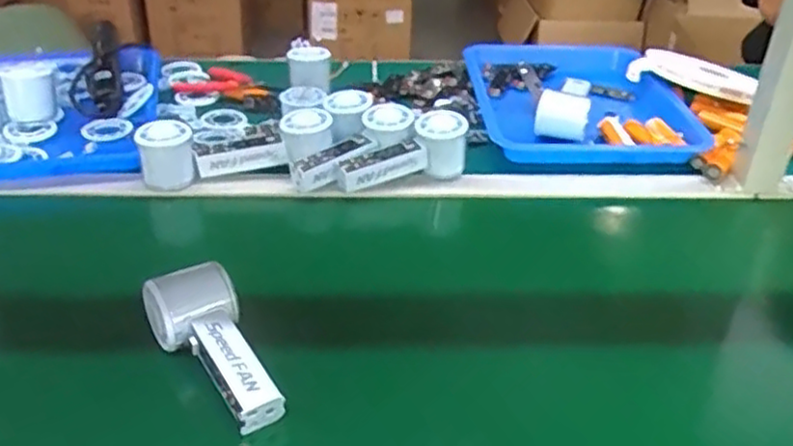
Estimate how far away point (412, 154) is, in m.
0.788
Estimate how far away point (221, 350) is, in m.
0.511
